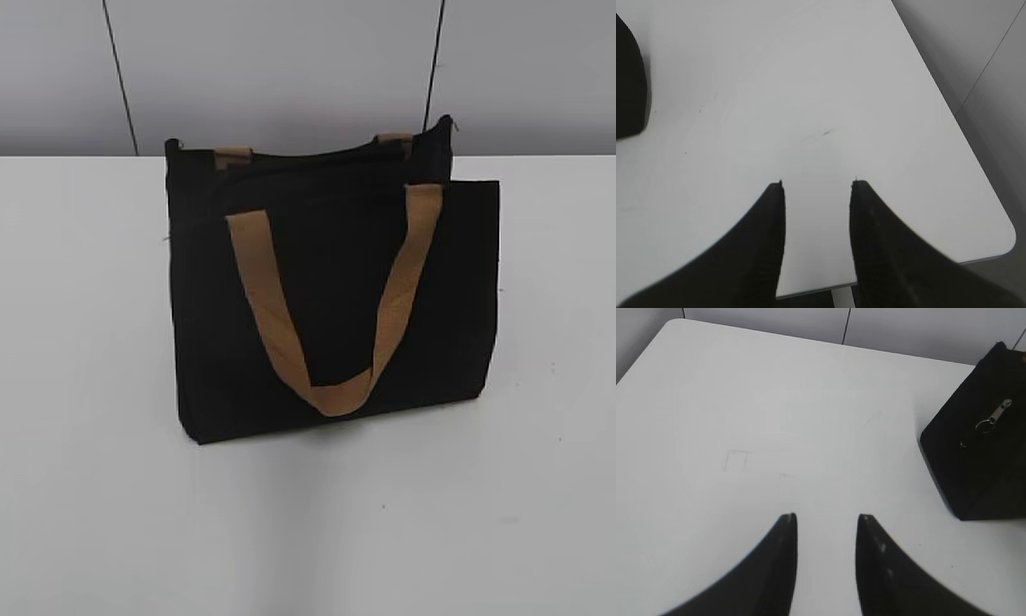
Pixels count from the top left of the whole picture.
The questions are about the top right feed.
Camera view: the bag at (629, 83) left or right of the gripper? left
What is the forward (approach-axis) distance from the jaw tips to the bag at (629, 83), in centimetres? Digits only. 26.7
